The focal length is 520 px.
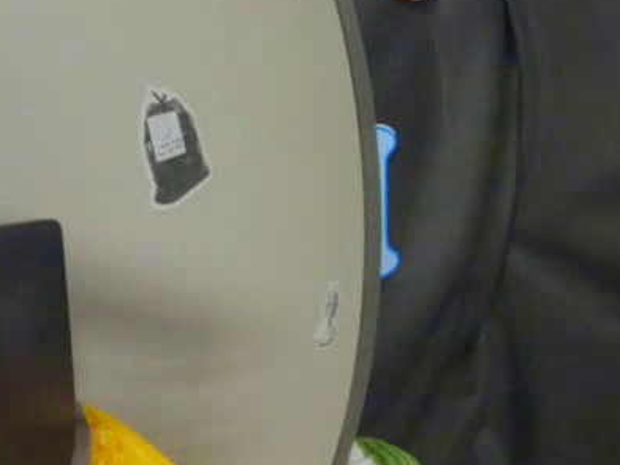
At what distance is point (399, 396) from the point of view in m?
0.980

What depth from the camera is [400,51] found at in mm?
826

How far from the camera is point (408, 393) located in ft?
3.247

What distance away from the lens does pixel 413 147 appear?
0.860m

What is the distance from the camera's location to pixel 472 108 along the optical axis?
883 mm

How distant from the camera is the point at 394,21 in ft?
2.675

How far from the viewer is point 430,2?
32.80 inches
